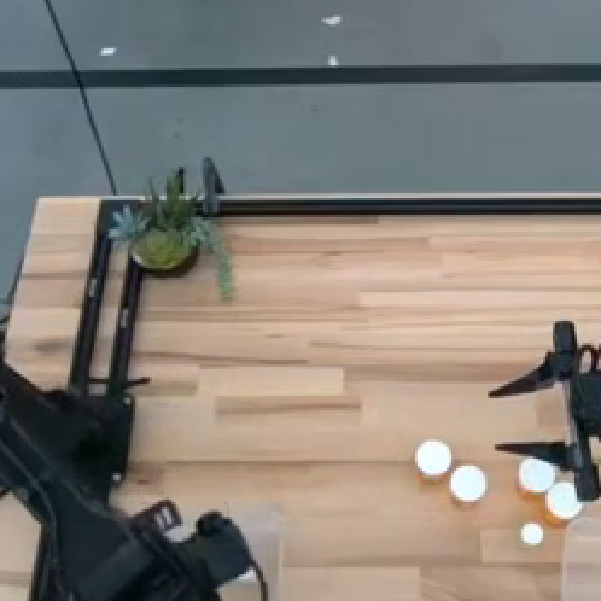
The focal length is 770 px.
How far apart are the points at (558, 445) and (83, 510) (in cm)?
43.6
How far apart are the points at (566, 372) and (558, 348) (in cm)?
3.4
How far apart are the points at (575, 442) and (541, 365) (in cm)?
8.5
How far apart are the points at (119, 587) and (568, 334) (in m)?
0.474
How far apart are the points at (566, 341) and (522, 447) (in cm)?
11.7
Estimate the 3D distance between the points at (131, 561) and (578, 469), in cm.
41.1
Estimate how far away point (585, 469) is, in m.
0.747
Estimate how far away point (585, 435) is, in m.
0.780
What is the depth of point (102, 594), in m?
0.618
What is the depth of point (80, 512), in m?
0.628
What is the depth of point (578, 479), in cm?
74.5
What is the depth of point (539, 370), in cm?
79.3
